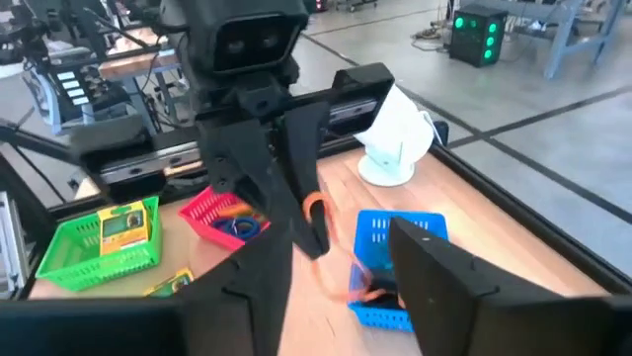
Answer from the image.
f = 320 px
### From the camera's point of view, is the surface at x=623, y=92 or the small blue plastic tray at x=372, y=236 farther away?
surface at x=623, y=92

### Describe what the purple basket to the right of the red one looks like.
The basket to the right of the red one is blue, not purple, and it is plastic with slotted sides.

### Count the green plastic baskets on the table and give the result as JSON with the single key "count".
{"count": 1}

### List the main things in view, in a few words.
Robot grippers, colored plastic baskets, orange cable, yellow package, white stand, wooden table

